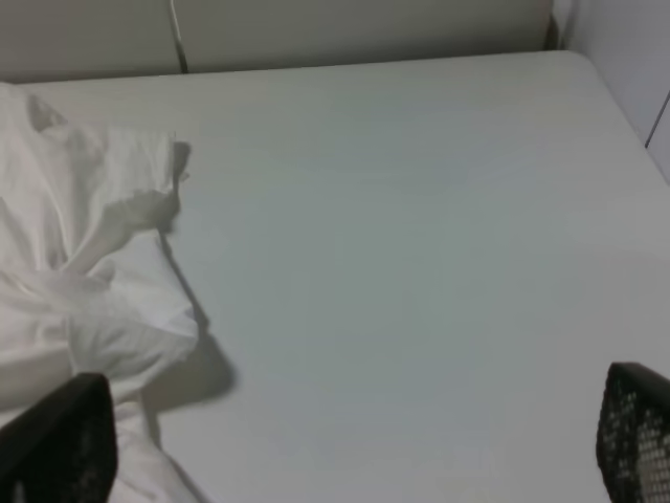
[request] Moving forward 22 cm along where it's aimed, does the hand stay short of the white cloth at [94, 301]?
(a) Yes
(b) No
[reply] (a) Yes
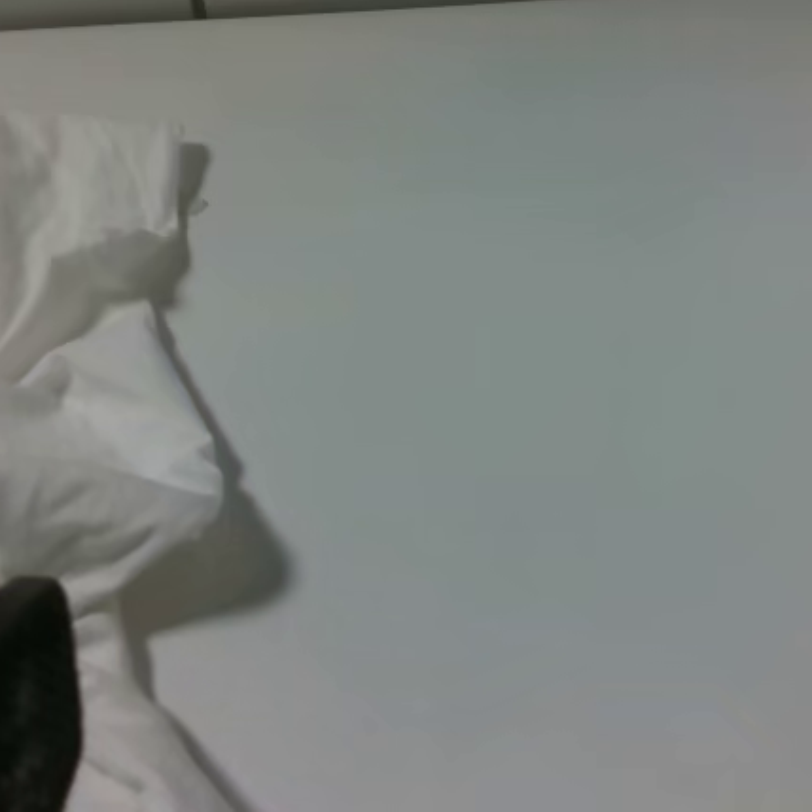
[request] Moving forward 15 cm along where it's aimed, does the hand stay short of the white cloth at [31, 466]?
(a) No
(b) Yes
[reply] (b) Yes
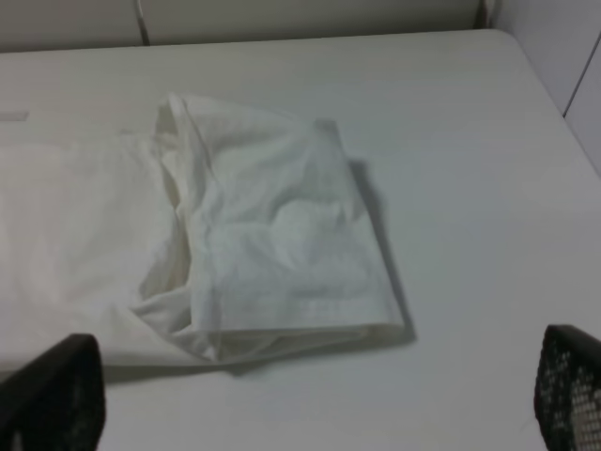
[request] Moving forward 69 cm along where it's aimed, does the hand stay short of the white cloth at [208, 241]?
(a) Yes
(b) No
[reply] (b) No
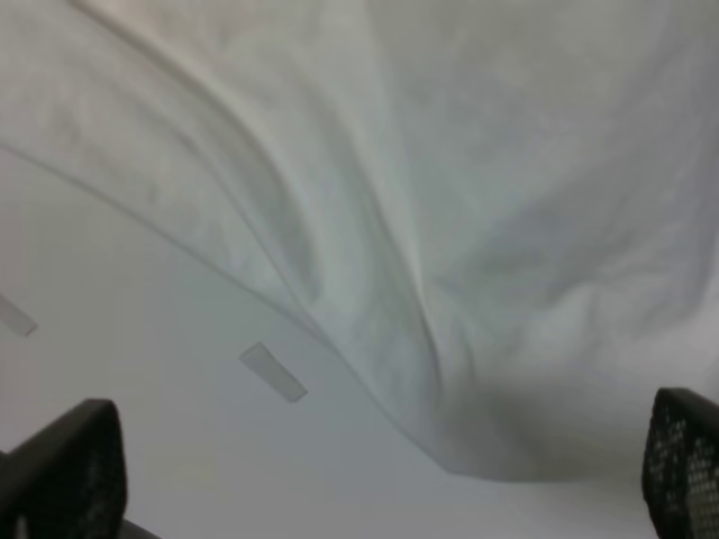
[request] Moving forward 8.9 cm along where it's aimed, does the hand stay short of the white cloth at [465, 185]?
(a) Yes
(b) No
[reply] (a) Yes
